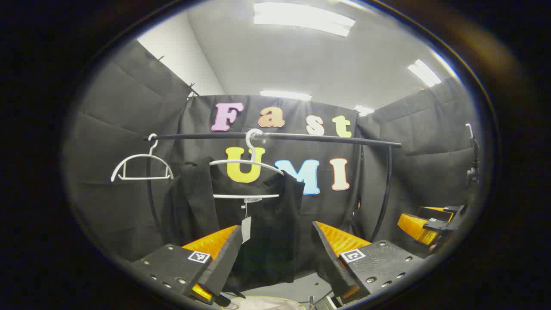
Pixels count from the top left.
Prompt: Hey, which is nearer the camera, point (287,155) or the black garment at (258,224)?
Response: black garment at (258,224)

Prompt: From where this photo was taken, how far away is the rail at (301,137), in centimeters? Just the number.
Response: 39

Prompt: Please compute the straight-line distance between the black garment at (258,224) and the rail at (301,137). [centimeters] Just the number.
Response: 35

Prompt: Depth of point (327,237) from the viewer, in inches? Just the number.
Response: 4

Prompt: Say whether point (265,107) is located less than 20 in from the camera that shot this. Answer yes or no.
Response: no

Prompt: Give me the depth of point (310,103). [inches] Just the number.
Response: 49

